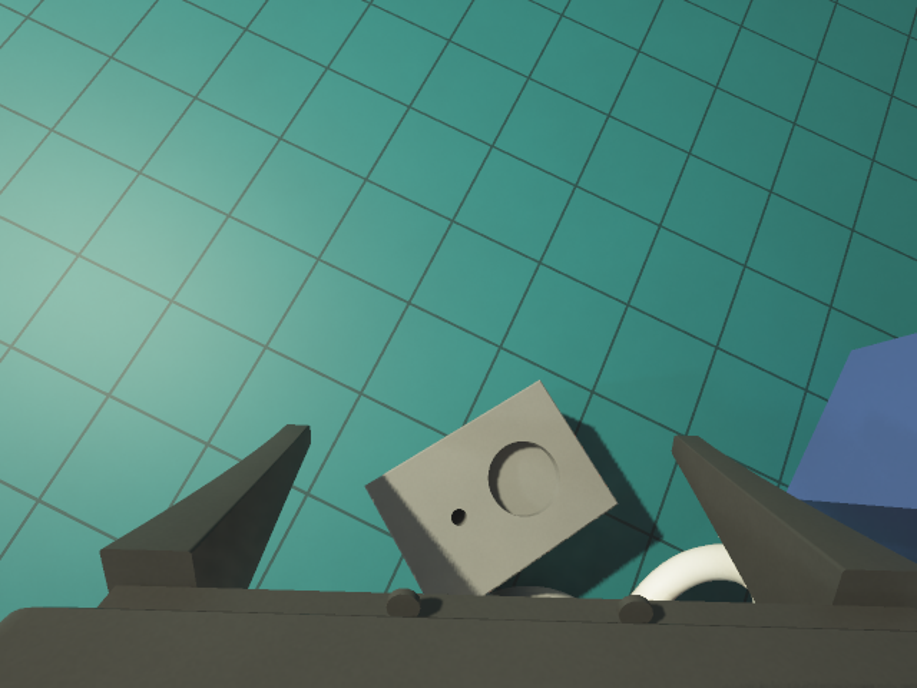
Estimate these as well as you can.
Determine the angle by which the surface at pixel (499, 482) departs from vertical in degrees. 90
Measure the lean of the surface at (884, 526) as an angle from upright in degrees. 0
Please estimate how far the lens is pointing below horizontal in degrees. 75
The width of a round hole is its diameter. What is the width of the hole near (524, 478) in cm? 2.3
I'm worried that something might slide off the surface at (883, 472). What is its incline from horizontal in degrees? 90
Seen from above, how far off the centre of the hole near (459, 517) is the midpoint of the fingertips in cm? 2.4
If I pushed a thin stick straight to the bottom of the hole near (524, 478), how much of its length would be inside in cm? 0.5
